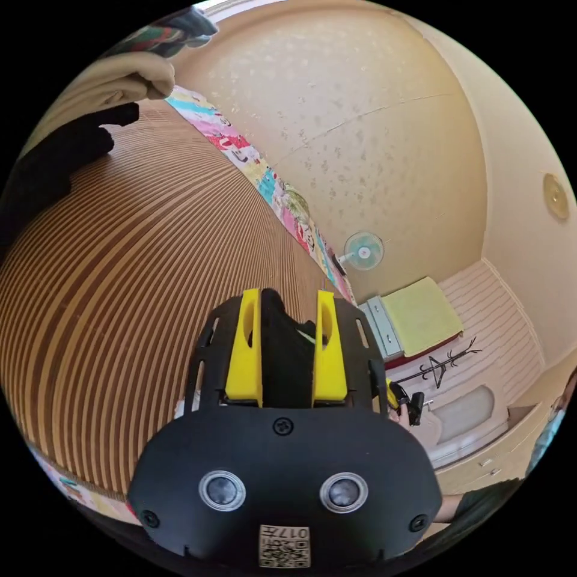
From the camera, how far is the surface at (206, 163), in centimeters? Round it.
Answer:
Around 37 cm.
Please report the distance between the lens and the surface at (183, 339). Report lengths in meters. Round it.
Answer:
The depth is 0.17 m.
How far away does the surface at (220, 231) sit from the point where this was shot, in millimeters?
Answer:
316 mm from the camera.
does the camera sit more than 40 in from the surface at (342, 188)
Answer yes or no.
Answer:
yes
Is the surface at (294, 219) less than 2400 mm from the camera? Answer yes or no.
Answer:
yes
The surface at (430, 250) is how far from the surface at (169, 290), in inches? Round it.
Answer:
My estimate is 100 in.
